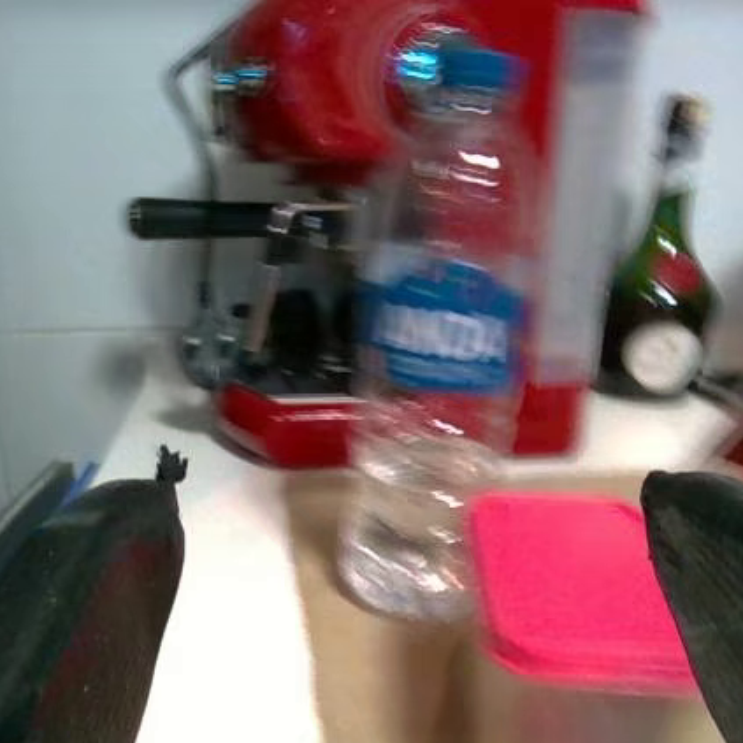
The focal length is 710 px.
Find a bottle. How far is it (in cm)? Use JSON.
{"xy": [661, 294], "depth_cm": 55.9}
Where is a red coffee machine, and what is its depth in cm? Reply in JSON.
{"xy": [318, 79], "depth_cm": 37.7}
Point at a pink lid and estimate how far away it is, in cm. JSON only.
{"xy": [571, 598], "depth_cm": 20.1}
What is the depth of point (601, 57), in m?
0.40
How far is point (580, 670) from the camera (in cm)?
17.3
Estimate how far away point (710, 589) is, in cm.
8.3
